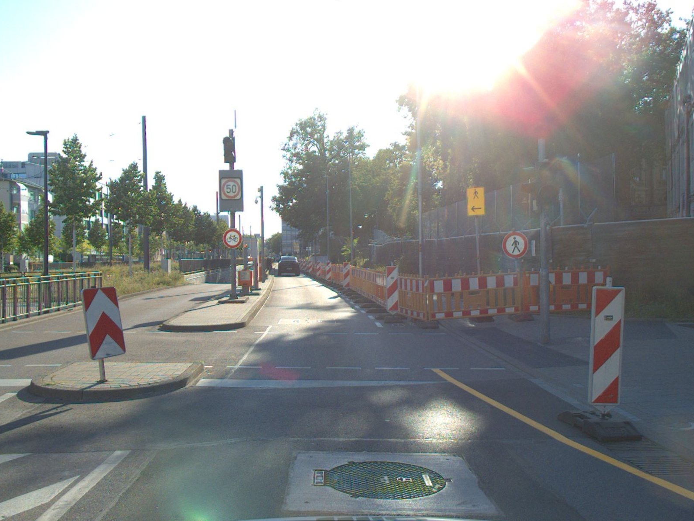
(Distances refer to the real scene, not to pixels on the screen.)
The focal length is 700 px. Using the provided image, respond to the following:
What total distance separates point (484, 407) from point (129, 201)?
31403 mm

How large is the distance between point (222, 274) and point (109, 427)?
231 feet

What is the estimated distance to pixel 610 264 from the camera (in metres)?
16.9

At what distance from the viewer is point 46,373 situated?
30.3 feet

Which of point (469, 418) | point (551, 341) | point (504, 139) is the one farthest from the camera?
point (504, 139)

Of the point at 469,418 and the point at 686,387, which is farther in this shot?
the point at 686,387

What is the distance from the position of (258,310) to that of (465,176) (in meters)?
45.7

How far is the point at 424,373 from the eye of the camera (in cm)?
961

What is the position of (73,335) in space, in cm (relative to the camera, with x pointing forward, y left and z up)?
(1382, 544, -143)

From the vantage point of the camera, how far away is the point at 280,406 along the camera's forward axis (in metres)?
7.20

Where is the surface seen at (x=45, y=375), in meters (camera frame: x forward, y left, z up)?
(8.37, 3.63, -1.32)

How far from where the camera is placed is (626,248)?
16737mm

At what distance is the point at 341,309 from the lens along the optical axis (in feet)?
68.3

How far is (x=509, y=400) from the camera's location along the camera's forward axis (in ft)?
25.2

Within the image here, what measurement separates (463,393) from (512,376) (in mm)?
1542

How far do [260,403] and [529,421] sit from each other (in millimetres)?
2745

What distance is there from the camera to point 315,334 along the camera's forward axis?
563 inches

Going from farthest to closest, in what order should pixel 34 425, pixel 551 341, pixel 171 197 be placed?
pixel 171 197
pixel 551 341
pixel 34 425

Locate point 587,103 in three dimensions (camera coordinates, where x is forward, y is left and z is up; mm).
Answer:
(33997, -11633, 7210)

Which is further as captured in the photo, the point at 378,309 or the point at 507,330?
the point at 378,309

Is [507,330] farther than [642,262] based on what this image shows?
No

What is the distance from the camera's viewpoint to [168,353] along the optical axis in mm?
11267

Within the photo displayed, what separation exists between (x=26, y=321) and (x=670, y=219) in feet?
50.0
